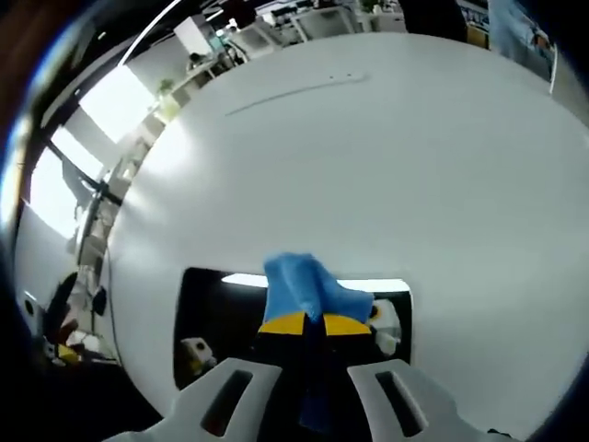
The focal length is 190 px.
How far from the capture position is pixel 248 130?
0.284 m

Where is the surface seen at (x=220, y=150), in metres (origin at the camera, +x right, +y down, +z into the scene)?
(-0.142, -0.126, 0.287)

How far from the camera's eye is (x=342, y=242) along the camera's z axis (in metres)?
0.155

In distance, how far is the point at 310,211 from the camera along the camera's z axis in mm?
177

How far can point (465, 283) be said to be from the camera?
106 mm

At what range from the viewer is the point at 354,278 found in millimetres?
139

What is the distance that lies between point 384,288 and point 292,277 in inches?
2.57

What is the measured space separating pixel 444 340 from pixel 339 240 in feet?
0.390

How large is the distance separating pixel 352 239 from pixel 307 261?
45 millimetres

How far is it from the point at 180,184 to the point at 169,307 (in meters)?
0.211

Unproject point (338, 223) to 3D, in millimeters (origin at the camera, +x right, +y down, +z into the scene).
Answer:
(28, -2, 163)

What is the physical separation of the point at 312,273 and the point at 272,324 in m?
0.043

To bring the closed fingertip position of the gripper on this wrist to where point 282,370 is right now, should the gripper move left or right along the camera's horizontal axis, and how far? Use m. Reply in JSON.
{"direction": "left", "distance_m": 0.020}

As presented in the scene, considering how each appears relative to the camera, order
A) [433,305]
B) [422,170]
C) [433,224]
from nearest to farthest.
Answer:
[433,305], [433,224], [422,170]

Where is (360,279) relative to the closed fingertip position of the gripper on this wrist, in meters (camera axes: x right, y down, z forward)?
(0.030, -0.015, 0.010)

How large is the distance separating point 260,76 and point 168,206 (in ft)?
1.443

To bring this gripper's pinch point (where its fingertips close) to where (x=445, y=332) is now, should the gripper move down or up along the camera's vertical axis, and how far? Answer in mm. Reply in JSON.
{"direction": "down", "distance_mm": 22}

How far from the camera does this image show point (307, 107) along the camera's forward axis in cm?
26.1

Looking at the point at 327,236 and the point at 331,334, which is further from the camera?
the point at 327,236

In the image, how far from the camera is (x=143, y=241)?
26.8 cm

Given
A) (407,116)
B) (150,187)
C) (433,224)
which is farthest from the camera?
(150,187)

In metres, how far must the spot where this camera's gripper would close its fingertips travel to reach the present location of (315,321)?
0.029

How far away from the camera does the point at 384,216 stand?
15.2cm

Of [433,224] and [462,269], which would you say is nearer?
[462,269]

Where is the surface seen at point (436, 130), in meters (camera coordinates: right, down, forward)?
(0.156, -0.113, 0.171)

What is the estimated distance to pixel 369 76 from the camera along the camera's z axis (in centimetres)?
26.2

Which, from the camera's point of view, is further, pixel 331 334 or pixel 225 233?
pixel 225 233
